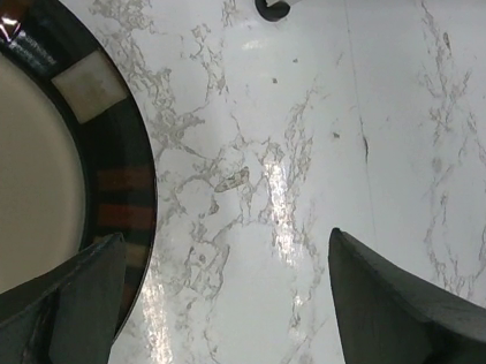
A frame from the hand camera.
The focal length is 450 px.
Operator: sideways move needed to align with the plate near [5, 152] in inches? Reply in plain English.
Robot: Roughly 4.0 in to the left for the plate.
Operator: Forward distance along the gripper's pointing direction, fingertips to the plate in inches? Reply in plain English.
Robot: 2.5 in from the fingertips.
